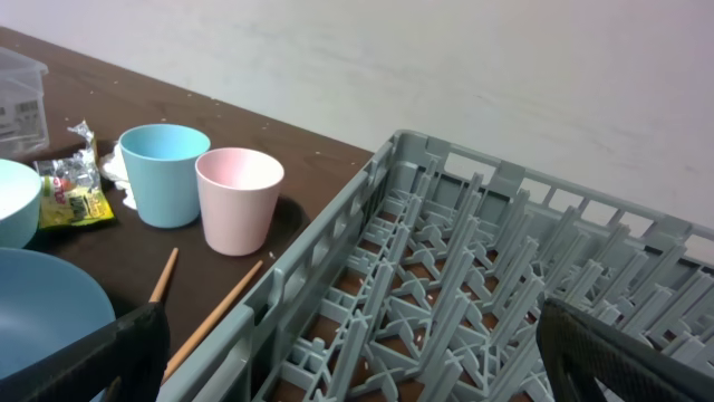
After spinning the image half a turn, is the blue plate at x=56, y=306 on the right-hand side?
Yes.
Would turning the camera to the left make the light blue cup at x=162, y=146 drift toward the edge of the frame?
No.
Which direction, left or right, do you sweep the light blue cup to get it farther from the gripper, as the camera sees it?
Left.
